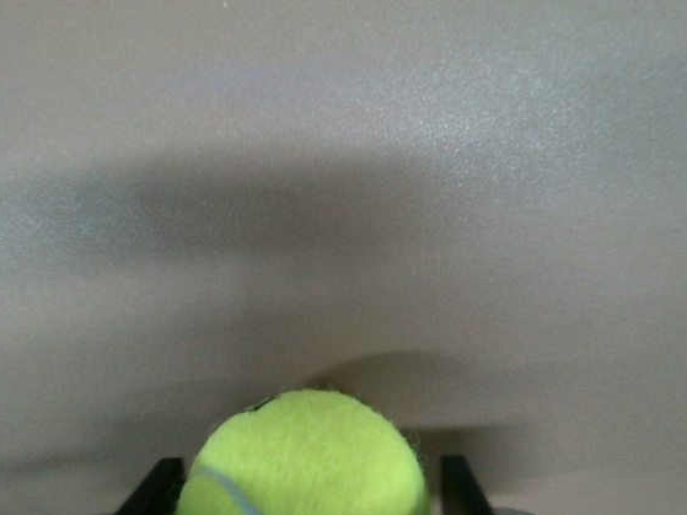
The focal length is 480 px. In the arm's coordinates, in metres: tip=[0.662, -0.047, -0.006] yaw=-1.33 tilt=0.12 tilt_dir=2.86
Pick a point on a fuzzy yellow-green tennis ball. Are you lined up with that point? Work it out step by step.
Fuzzy yellow-green tennis ball: pixel (305, 493)
Spot straight below the gripper: (313, 470)
Error right in the image ≈ 0.006 m
Error up in the image ≈ 0.027 m (measured in the arm's xy plane; from this camera angle, the point appears below the landing spot)
Image right, in the arm's axes = (cos(yaw), sin(yaw)) = (cos(-1.33), sin(-1.33)) = (0.238, -0.971)
Image up, in the arm's axes = (-sin(yaw), cos(yaw)) = (0.971, 0.238)
Move = error right * image right + error up * image up = 0.006 * (0.238, -0.971) + 0.027 * (0.971, 0.238) = (0.028, 0.001) m
Goal = tip + move = (0.662, -0.047) + (0.028, 0.001) = (0.690, -0.046) m
Length of the move = sqrt(0.028^2 + 0.001^2) = 0.028 m
Lined up (within 0.02 m)? 0.028 >= 0.02, so no
